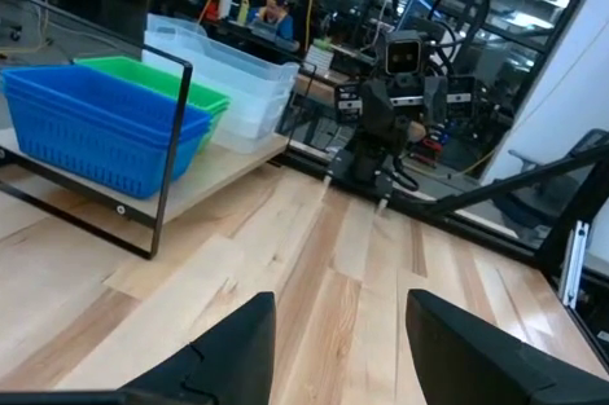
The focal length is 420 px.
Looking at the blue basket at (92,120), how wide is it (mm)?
I'd say 144 mm.
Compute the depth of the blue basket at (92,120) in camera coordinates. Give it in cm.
I'd say 34.8 cm.
